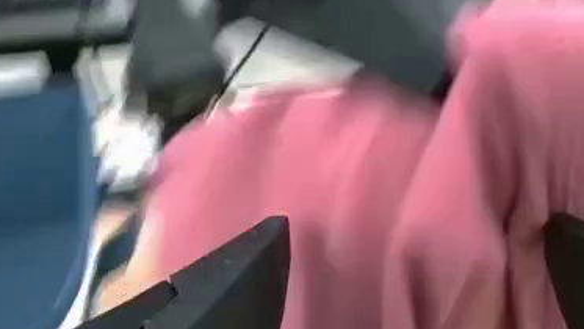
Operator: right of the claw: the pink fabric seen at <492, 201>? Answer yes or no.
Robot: yes
